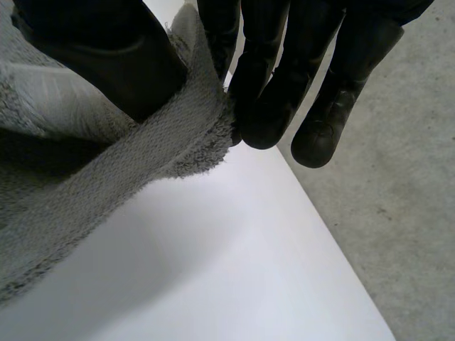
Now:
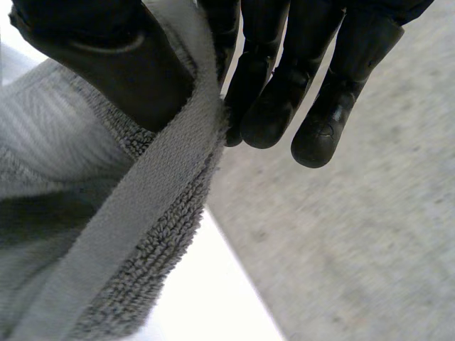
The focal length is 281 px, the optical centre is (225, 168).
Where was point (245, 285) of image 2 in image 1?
[291, 180]
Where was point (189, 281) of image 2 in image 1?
[239, 171]
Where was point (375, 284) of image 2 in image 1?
[429, 177]
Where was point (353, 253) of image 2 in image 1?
[408, 147]
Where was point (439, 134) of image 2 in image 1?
out of view
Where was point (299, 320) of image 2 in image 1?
[343, 211]
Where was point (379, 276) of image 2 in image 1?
[435, 170]
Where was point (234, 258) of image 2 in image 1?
[280, 155]
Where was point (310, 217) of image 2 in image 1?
[363, 111]
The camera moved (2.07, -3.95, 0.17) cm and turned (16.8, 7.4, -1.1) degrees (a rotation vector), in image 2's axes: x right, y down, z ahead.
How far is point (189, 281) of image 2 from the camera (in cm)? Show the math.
In image 1: (239, 171)
Lens distortion: small
Without the rotation = (239, 171) rotated by (-16.8, -7.4, 1.1) degrees = (201, 256)
Shift in y = 256 - 281 = -25 px
Pixels from centre = 256 - 168 = 88 px
Depth = (focal length · move down - pixels from centre · move ahead) / shift = (281 · (-3.95) - 88 · 0.17) / (-25) = (-1109.95 - 14.96) / (-25) = -1124.91 / (-25) = 45.0 cm
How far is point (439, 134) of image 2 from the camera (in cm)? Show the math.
In image 1: out of view, so can't triangulate
Depth ≈ 48.0 cm
